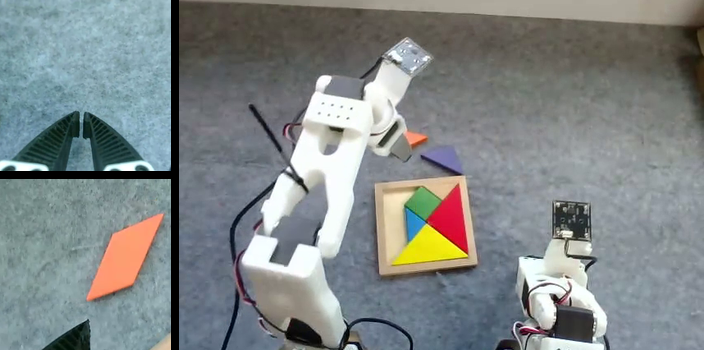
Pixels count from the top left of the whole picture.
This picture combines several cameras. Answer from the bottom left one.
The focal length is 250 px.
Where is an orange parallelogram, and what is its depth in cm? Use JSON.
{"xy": [126, 256], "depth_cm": 16.2}
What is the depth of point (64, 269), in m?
0.18
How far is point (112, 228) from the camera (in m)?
0.17
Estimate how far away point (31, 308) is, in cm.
18.7
